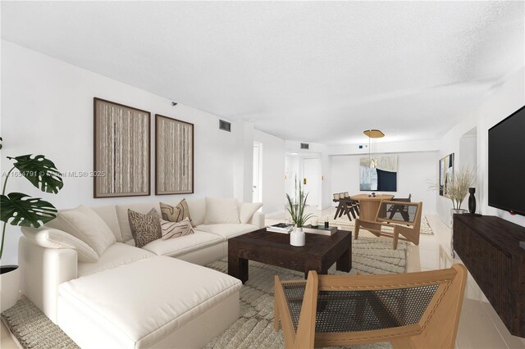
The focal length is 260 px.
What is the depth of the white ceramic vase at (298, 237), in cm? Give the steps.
Edges: (296, 226), (296, 246)
Physical size: about 20.3 cm
Size in the image = 246 - 226 = 20 px
Depth = focal length * physical size / size in the image = 260 * 20.3 / 20 = 263.9 cm
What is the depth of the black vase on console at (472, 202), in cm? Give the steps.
Edges: (472, 187), (472, 214)
Physical size: about 39.1 cm
Size in the image = 214 - 187 = 27 px
Depth = focal length * physical size / size in the image = 260 * 39.1 / 27 = 376.5 cm
